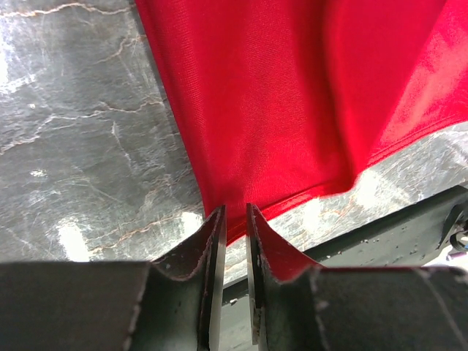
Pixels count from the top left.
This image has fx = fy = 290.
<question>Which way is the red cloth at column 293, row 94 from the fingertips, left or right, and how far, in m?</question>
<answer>Right: 0.028 meters</answer>
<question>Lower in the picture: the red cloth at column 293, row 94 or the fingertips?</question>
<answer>The fingertips</answer>
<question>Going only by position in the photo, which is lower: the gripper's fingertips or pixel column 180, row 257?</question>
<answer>Pixel column 180, row 257</answer>
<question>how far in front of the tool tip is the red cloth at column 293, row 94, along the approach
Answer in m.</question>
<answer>Approx. 0.034 meters</answer>
